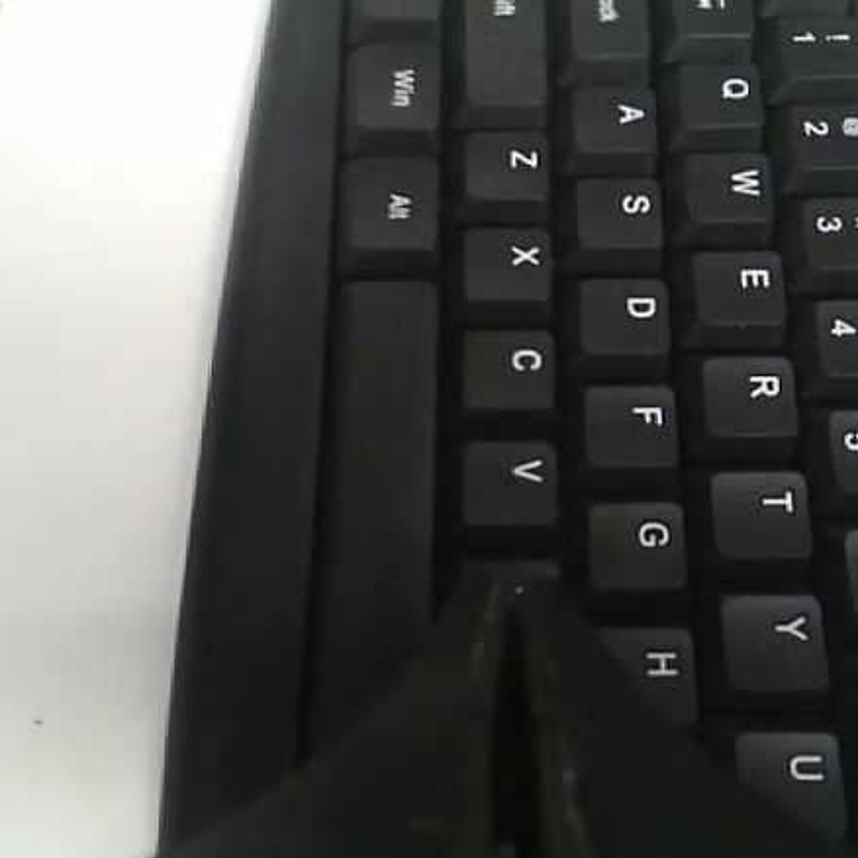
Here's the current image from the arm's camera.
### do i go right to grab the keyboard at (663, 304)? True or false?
True.

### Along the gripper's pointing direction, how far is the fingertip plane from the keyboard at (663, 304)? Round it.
Around 5 cm.

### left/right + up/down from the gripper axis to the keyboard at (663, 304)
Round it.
3 cm to the right / 4 cm up.

